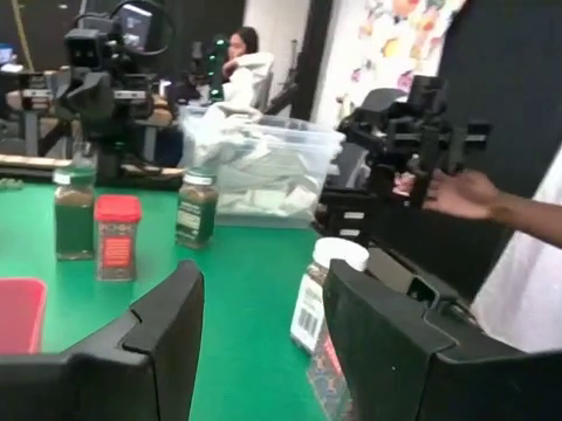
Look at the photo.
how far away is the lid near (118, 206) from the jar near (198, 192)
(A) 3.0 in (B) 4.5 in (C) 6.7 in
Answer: (B)
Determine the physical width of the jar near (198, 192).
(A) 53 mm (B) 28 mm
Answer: (A)
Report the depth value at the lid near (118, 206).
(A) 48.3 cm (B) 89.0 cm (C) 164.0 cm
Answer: (A)
